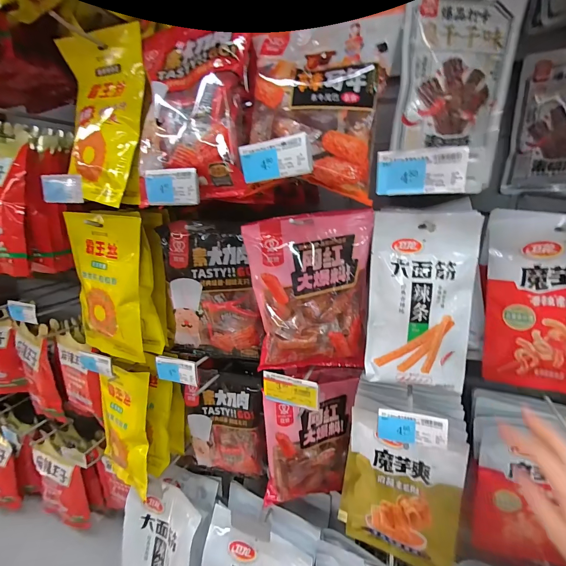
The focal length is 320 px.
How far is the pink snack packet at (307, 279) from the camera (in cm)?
48.3
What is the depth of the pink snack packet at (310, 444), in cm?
59.2
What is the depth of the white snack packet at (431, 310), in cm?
45.3
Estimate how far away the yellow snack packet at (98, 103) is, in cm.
50.9
